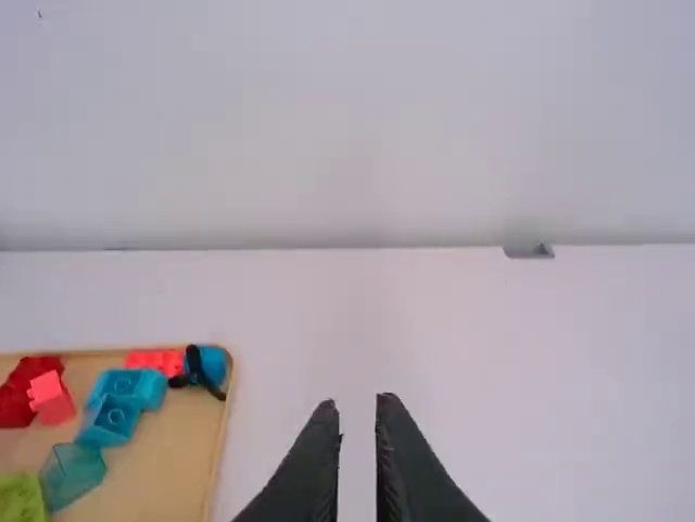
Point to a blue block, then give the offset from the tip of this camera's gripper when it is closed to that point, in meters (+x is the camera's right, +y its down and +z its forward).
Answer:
[214,367], offset (-0.130, 0.058, 0.289)

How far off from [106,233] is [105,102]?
18.5 cm

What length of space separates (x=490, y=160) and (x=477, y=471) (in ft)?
1.23

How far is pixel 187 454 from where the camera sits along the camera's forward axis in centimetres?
34.2

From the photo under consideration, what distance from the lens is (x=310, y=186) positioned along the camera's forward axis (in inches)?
22.02

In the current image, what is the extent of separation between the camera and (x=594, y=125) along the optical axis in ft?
1.72

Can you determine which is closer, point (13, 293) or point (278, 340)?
point (278, 340)

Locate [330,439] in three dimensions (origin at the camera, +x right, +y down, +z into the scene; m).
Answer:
(-0.004, 0.030, 0.072)

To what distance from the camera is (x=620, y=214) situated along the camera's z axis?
596 millimetres

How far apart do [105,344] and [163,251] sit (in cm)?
17.1

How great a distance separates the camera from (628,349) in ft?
1.43

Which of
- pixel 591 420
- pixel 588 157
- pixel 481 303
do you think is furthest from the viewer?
pixel 588 157

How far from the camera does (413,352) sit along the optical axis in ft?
1.43

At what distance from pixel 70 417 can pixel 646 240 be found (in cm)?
74.3

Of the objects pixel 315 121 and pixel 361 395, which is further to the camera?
pixel 315 121

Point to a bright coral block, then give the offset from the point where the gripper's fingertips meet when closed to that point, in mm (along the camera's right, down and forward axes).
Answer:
(155, 360), offset (-192, 56, 308)

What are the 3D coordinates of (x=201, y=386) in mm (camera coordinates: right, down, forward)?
(-144, 112, 392)

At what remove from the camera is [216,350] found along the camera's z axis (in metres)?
0.39

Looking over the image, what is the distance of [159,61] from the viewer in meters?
0.47
